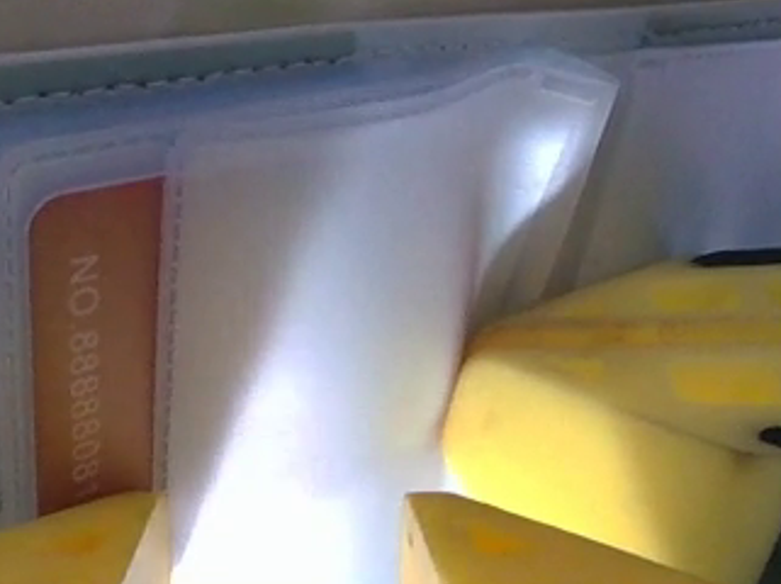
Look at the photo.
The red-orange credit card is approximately 11 millimeters in width.
